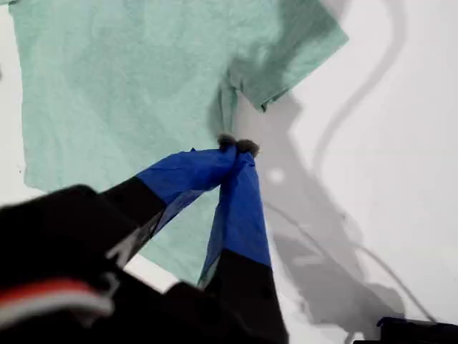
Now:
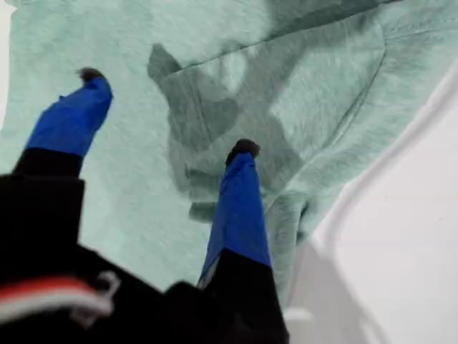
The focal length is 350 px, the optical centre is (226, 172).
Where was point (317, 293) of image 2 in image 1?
[266, 122]
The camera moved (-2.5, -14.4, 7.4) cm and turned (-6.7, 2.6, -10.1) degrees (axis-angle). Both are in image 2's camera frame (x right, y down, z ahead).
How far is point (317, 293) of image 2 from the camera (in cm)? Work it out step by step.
Same point in image 1: (266, 122)
Lens distortion: small
Corrected for the turn = (266, 122) rotated by (6.7, -2.6, 10.1) degrees = (263, 87)
Shift in y = 87 - 293 = -206 px
Pixels from centre = 87 - 172 = -85 px
Depth = (focal length × move down - pixels from centre × move ahead) / shift = (350 × (-14.4) - (-85) × 7.4) / (-206) = (-5040 - (-629)) / (-206) = -4411 / (-206) = 21.4 cm
